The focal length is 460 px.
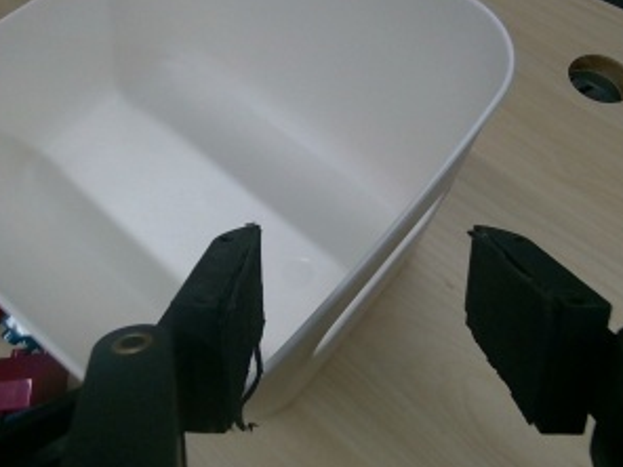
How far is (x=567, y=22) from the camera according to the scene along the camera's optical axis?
0.372 metres

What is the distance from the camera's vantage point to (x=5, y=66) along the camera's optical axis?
27.1 centimetres

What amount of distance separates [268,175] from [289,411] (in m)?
0.148

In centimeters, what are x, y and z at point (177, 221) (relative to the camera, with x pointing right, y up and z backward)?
(-8.5, 0.7, -29.5)

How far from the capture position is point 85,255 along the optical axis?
0.935ft

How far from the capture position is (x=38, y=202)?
0.990ft

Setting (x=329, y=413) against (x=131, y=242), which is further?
(x=131, y=242)

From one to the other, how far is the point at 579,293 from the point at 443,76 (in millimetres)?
149

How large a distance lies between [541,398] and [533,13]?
401mm

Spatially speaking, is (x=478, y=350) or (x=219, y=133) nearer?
(x=478, y=350)

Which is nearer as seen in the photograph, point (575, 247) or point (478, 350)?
point (478, 350)

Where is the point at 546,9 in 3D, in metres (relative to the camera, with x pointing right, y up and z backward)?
(0.200, 0.191, -0.379)

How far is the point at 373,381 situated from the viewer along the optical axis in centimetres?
25.4

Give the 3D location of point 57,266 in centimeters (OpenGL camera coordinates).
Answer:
(-14.9, -1.9, -27.2)

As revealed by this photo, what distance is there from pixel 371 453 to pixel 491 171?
0.646 feet

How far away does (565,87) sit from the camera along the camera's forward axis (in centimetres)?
34.2

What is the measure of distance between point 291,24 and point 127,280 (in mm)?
177

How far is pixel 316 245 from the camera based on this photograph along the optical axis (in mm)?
284

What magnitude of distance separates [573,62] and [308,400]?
326mm

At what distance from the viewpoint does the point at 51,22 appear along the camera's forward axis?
0.276 meters

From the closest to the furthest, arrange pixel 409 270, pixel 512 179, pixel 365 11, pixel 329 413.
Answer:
1. pixel 365 11
2. pixel 329 413
3. pixel 409 270
4. pixel 512 179

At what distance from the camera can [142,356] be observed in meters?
0.064

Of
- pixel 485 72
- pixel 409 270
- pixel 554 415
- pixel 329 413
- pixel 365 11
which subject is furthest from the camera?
pixel 409 270
